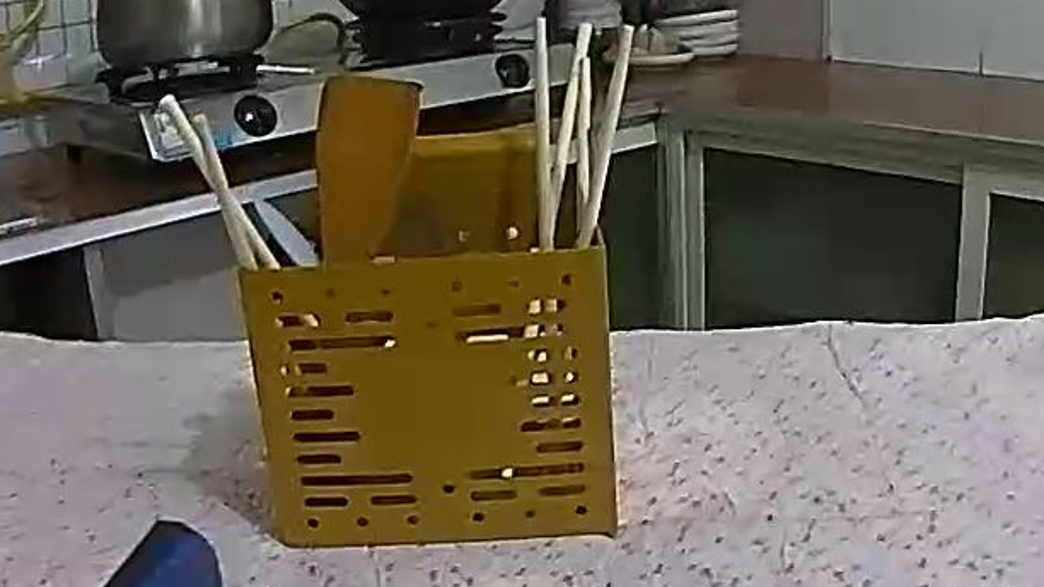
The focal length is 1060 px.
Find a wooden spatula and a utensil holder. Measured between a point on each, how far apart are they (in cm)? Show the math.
Wooden spatula: at (365, 130), depth ≈ 46.5 cm
Utensil holder: at (432, 400), depth ≈ 42.9 cm
Difference in the image plane ≈ 12.2 cm
Depth difference = 46.5 - 42.9 = 3.6 cm
Total distance = sqrt(difference in the image plane^2 + depth difference^2) = sqrt(12.2^2 + 3.6^2) = 12.7 cm
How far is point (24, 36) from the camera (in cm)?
138.1
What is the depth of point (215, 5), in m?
1.237
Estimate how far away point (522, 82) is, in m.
1.502
